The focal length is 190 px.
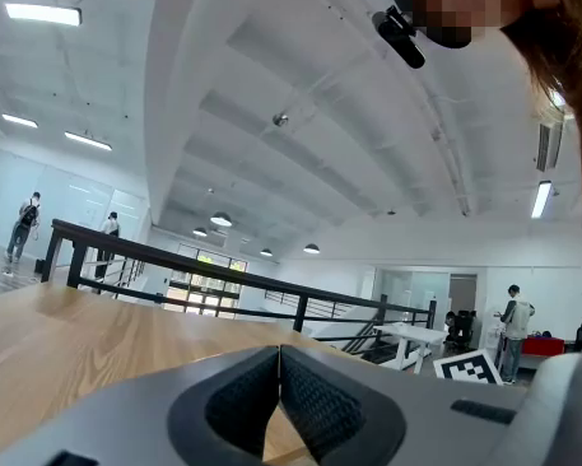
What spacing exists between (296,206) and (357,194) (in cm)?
199.5

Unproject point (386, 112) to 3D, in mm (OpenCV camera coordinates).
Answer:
(1495, -1907, 2668)

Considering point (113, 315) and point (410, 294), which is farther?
point (410, 294)

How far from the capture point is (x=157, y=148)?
209.0 cm

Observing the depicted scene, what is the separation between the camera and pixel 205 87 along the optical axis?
8.202 ft

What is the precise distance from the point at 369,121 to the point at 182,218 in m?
6.427

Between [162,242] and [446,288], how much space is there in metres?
9.975

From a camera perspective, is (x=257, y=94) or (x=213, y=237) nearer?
(x=257, y=94)

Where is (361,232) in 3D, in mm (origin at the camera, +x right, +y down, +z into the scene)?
(2353, -44, 6338)

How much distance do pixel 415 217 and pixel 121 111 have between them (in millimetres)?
8041

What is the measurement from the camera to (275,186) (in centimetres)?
548.2

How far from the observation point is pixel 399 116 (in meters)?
2.649

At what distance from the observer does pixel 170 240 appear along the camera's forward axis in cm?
611.1

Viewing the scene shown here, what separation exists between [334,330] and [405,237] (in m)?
3.800

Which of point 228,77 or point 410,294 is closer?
point 228,77

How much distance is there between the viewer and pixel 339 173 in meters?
4.581

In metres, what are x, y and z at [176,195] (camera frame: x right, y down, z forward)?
(-3.946, -1.376, 6.073)

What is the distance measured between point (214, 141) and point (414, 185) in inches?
187.05

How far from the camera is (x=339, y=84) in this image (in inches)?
95.56

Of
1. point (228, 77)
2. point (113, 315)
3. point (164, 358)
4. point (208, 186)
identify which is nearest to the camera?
point (164, 358)

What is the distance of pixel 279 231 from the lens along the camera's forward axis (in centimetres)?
746.3

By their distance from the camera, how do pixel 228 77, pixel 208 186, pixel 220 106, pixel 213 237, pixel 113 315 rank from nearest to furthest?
pixel 113 315 → pixel 228 77 → pixel 220 106 → pixel 208 186 → pixel 213 237

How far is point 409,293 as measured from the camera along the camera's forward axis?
6.013m
